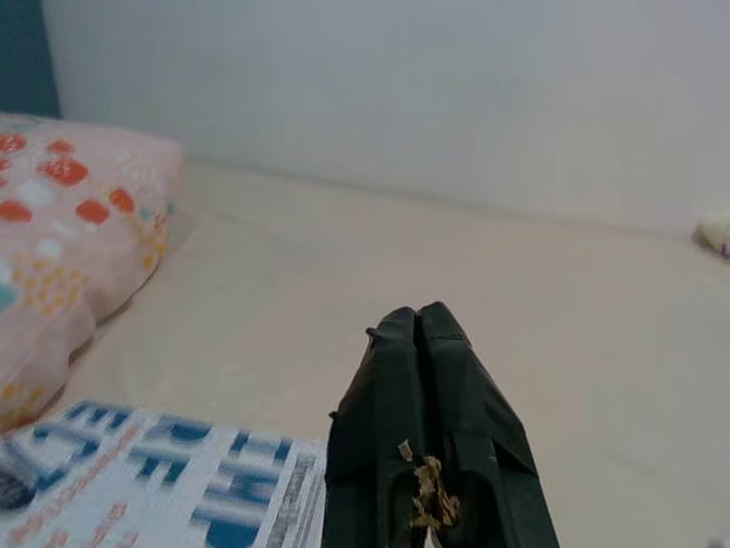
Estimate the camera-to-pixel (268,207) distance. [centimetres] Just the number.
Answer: 79.5
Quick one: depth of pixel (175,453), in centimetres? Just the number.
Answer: 32.2
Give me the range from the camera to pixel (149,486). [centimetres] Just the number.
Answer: 29.2
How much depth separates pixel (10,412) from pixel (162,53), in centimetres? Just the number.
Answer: 57.0
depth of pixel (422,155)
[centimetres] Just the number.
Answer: 91.9
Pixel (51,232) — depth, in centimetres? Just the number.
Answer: 38.9
